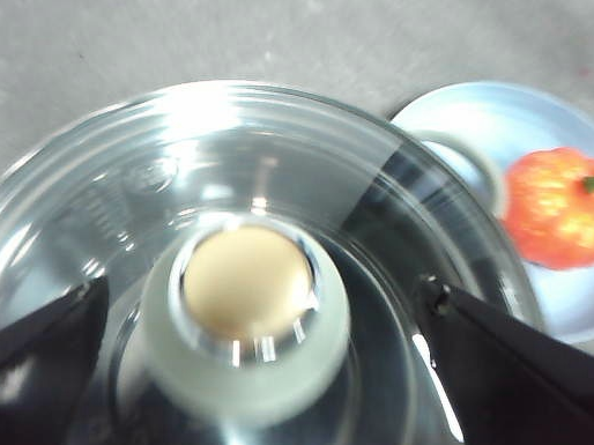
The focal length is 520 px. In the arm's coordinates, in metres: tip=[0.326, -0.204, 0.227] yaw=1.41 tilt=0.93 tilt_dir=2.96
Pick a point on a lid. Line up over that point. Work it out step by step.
Lid: pixel (261, 223)
Where the gripper would land: (261, 317)
Offset right in the picture ≈ 0.000 m
Offset up in the picture ≈ 0.030 m
Picture right, in the arm's axes = (cos(yaw), sin(yaw)) = (cos(1.41), sin(1.41)) = (0.160, 0.987)
Picture up, in the arm's axes = (-sin(yaw), cos(yaw)) = (-0.987, 0.160)
Move = offset right × picture right + offset up × picture up = 0.000 × (0.160, 0.987) + 0.030 × (-0.987, 0.160) = (-0.030, 0.005) m
Goal = tip + move = (0.326, -0.204) + (-0.030, 0.005) = (0.296, -0.199) m
Distance to move = √((-0.030)² + 0.005²) = 0.030 m
Already lined up (within 0.02 m)? 0.030 ≥ 0.02, so no
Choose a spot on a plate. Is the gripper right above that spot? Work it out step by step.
Plate: pixel (511, 120)
Where the gripper would land: (261, 317)
Offset right in the picture ≈ 0.206 m
Offset up in the picture ≈ 0.224 m
Picture right, in the arm's axes = (cos(yaw), sin(yaw)) = (cos(1.41), sin(1.41)) = (0.160, 0.987)
Picture up, in the arm's axes = (-sin(yaw), cos(yaw)) = (-0.987, 0.160)
Move = offset right × picture right + offset up × picture up = 0.206 × (0.160, 0.987) + 0.224 × (-0.987, 0.160) = (-0.188, 0.239) m
Goal = tip + move = (0.326, -0.204) + (-0.188, 0.239) = (0.138, 0.035) m
Distance to move = √((-0.188)² + 0.239²) = 0.304 m
Lined up (within 0.02 m)? 0.304 ≥ 0.02, so no
